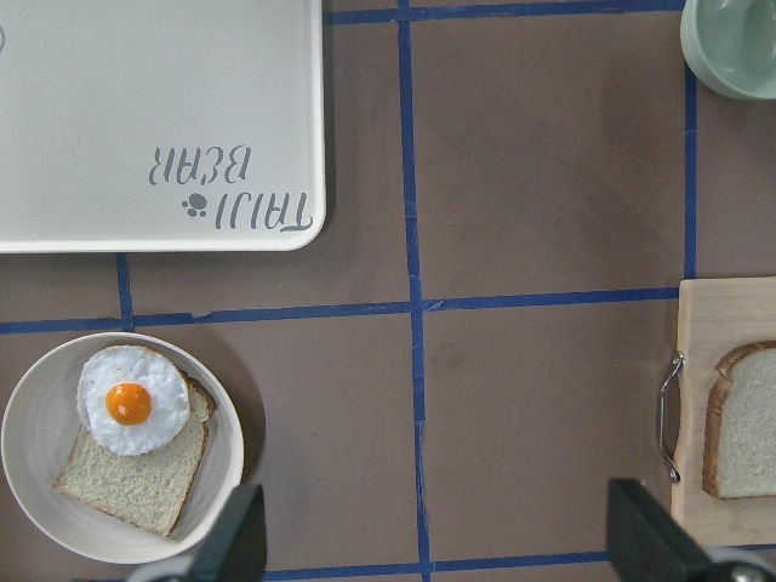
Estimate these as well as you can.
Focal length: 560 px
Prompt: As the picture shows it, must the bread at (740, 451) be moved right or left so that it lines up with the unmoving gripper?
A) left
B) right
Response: A)

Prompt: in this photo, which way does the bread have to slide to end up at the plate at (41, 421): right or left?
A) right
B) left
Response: B)

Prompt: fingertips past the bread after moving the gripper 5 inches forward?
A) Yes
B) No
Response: B)

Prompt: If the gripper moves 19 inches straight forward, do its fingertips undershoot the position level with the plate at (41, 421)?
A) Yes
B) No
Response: B)

